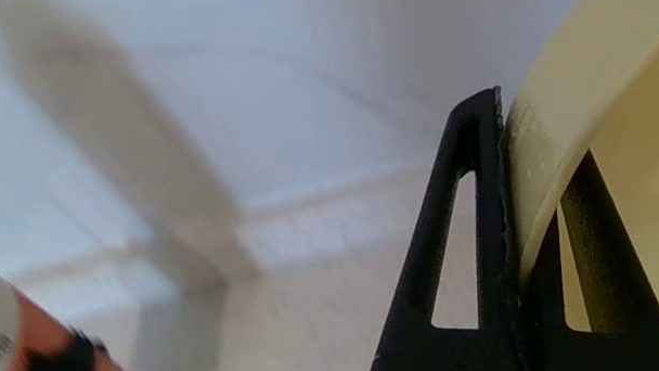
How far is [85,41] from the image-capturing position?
0.35 meters

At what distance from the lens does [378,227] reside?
16.99 inches

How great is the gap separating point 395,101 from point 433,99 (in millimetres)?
20

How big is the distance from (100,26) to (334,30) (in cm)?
10.8

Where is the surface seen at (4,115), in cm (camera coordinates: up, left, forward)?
(3.6, 16.1, 38.0)

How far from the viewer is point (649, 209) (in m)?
0.15

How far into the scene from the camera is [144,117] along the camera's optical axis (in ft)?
1.25

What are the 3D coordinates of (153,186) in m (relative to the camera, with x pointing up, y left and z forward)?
(0.000, 0.097, 0.417)

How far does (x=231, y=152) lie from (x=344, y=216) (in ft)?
0.26

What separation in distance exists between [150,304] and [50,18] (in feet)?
0.69

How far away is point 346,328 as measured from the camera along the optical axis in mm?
411

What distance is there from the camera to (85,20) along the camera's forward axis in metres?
0.34

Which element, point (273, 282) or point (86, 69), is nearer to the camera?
point (86, 69)

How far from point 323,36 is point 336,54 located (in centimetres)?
1.3

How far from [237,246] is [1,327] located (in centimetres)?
18.6

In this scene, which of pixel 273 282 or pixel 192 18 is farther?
pixel 273 282

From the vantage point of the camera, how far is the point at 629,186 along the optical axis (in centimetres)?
15.1

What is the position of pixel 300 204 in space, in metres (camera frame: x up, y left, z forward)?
(-0.011, 0.015, 0.425)

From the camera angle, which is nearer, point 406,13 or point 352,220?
point 406,13

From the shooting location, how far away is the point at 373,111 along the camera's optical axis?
0.38 metres

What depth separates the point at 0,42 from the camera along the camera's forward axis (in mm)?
348
